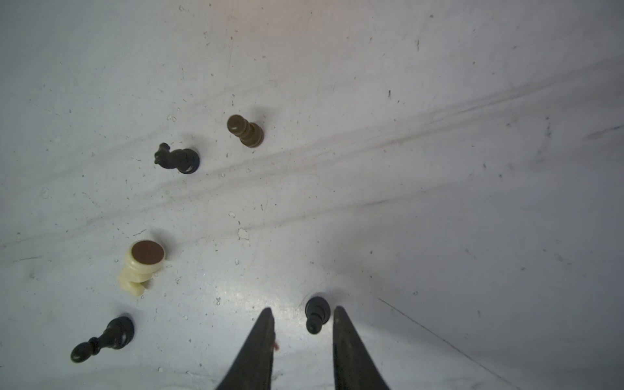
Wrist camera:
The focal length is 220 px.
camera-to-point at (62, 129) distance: 8 inches
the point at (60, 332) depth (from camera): 7 inches
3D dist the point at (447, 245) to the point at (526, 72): 4 inches
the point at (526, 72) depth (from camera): 5 inches
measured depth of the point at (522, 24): 5 inches
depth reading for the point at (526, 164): 5 inches
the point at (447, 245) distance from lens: 5 inches
